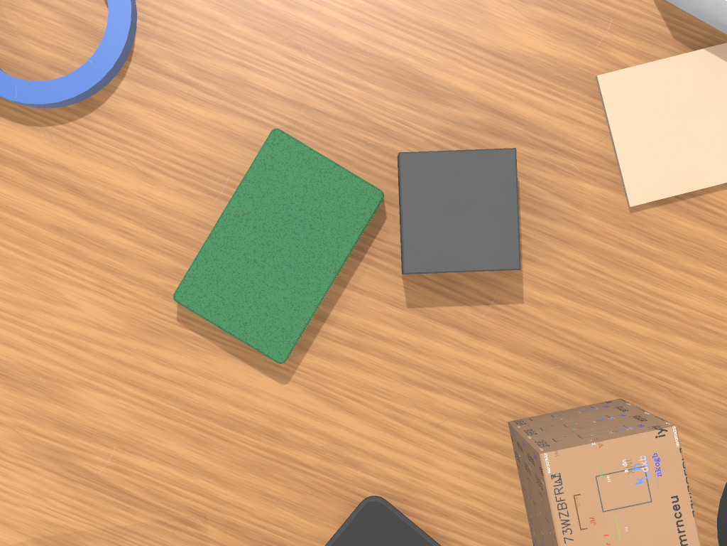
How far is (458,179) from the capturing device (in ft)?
3.063

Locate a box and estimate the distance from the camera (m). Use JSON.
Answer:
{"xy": [458, 211], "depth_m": 0.934}

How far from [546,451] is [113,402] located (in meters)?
0.278

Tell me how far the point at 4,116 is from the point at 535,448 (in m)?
0.359

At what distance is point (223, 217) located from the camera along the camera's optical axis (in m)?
0.946

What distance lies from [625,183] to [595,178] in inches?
0.68

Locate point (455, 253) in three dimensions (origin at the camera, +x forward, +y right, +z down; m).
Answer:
(0.934, 0.049, -0.010)

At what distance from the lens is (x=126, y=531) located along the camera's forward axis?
971mm

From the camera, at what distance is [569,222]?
0.971 meters

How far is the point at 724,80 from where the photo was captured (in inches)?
37.95

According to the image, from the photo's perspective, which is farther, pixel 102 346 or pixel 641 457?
pixel 102 346

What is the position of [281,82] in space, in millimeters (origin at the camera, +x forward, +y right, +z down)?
(971, -45, -105)

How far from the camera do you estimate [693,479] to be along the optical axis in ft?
3.186

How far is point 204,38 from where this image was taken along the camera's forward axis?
3.186 ft

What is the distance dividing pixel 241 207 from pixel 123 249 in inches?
2.94

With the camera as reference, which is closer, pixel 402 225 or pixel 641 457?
pixel 641 457

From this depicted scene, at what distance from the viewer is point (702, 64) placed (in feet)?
3.163
